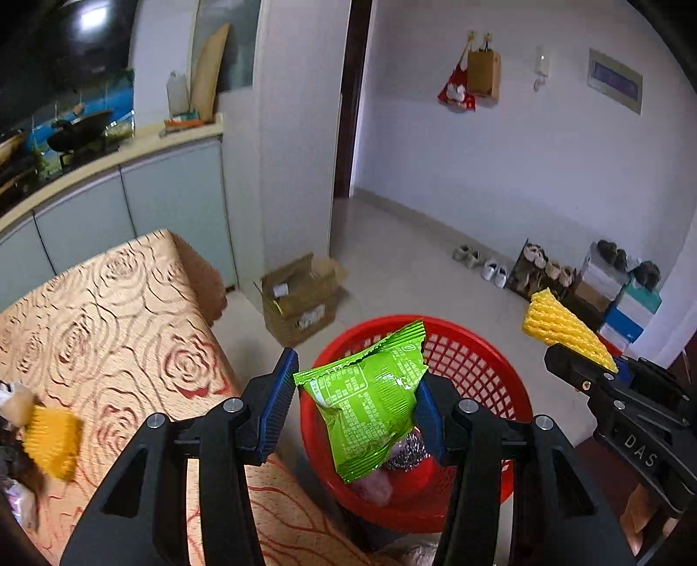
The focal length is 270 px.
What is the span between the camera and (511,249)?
157.5 cm

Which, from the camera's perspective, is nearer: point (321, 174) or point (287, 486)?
point (287, 486)

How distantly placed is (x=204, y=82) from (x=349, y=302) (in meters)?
1.15

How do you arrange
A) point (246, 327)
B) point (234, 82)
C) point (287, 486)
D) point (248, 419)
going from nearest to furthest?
point (248, 419) < point (287, 486) < point (234, 82) < point (246, 327)

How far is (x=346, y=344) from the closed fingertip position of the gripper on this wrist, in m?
0.11

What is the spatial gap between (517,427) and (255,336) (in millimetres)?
1095

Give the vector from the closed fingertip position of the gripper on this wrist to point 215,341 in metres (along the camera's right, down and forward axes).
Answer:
(-0.120, 0.013, 0.090)

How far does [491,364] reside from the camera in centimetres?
24.0

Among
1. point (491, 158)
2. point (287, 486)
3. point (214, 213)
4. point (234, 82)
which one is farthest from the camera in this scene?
point (491, 158)

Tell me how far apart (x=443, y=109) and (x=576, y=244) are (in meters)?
1.24

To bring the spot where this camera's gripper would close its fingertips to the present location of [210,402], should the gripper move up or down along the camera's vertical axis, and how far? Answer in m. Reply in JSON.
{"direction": "down", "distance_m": 0.049}

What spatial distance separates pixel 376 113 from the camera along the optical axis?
5.897ft

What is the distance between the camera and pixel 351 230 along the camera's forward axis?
180.6 cm

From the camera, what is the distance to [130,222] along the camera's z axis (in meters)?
0.67

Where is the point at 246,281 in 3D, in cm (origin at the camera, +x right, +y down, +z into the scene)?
(-45.0, -3.6, 112.9)

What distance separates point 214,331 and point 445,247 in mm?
1523

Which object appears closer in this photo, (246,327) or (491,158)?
(246,327)

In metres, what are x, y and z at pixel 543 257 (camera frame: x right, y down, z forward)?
(1.182, -0.191, 1.305)

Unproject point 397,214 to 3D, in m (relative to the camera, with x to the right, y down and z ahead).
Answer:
(0.396, -0.606, 2.101)

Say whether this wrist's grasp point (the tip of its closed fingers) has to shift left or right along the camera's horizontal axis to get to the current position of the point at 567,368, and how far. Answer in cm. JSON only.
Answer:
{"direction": "right", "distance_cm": 12.6}

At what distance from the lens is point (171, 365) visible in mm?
185

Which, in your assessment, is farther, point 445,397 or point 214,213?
point 214,213

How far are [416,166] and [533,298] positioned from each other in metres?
1.95

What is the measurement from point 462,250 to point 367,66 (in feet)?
5.37

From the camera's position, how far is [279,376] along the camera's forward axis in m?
0.10

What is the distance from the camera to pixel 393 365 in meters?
0.10

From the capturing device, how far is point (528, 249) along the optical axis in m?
1.32
